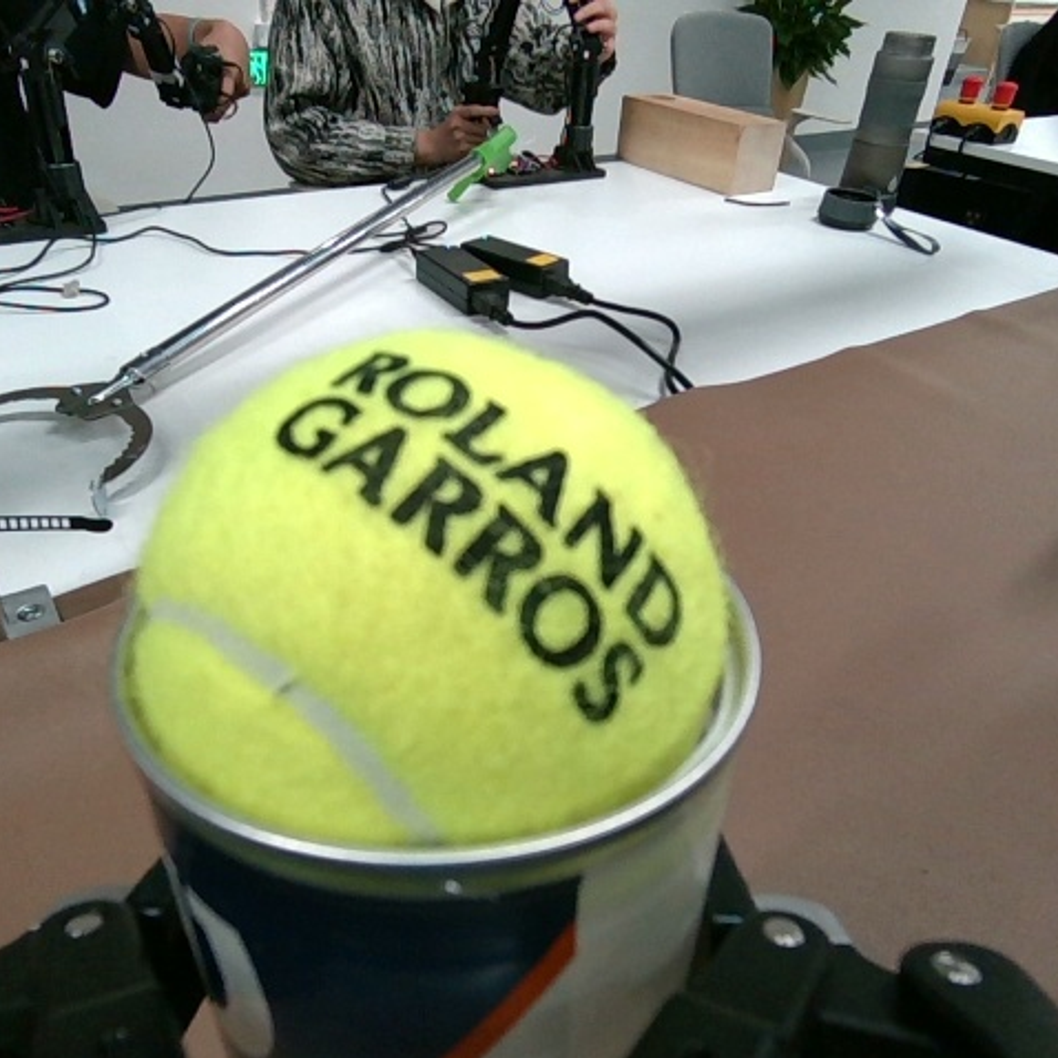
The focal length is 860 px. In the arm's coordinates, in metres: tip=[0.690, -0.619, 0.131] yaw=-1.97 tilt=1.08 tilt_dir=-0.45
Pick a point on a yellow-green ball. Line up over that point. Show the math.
Yellow-green ball: pixel (430, 620)
Spot straight below the gripper: below the picture
Error right in the picture: about -0.003 m
Error up in the picture: about -0.041 m, after correcting for the viewing angle (in raw pixels, the point is above the landing spot)
Picture right, in the arm's axes = (cos(yaw), sin(yaw)) = (cos(-1.97), sin(-1.97)) = (-0.389, -0.921)
Picture up, in the arm's axes = (-sin(yaw), cos(yaw)) = (0.921, -0.389)
Move = error right * picture right + error up * picture up = -0.003 * (-0.389, -0.921) + (-0.041) * (0.921, -0.389) = (-0.037, 0.019) m
Target = tip + move = (0.690, -0.619) + (-0.037, 0.019) = (0.653, -0.600) m
Distance to move = sqrt((-0.037)^2 + 0.019^2) = 0.042 m
Lined up to begin with (within 0.02 m)? 0.042 >= 0.02, so no
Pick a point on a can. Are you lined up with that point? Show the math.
Can: pixel (538, 950)
Spot straight below the gripper: below the picture
Error right in the picture: about 0.009 m
Error up in the picture: about -0.052 m, after correcting for the viewing angle (in raw pixels, the point is above the landing spot)
Picture right, in the arm's axes = (cos(yaw), sin(yaw)) = (cos(-1.97), sin(-1.97)) = (-0.389, -0.921)
Picture up, in the arm's axes = (-sin(yaw), cos(yaw)) = (0.921, -0.389)
Move = error right * picture right + error up * picture up = 0.009 * (-0.389, -0.921) + (-0.052) * (0.921, -0.389) = (-0.051, 0.012) m
Target = tip + move = (0.690, -0.619) + (-0.051, 0.012) = (0.639, -0.607) m
Distance to move = sqrt((-0.051)^2 + 0.012^2) = 0.052 m
Lined up (within 0.02 m)? 0.052 >= 0.02, so no
